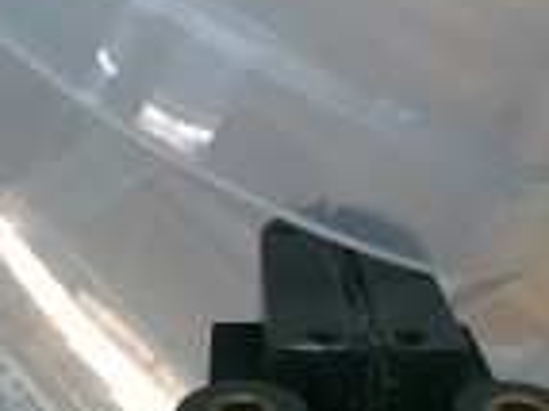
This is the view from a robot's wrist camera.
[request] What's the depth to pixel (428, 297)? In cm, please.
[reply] 9.5
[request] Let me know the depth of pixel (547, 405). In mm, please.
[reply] 75
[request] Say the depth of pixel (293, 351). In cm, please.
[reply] 8.2
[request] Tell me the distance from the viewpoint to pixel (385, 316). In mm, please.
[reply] 89
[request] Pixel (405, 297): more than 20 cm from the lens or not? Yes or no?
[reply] no
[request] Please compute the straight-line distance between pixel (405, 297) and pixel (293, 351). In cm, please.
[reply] 1.8
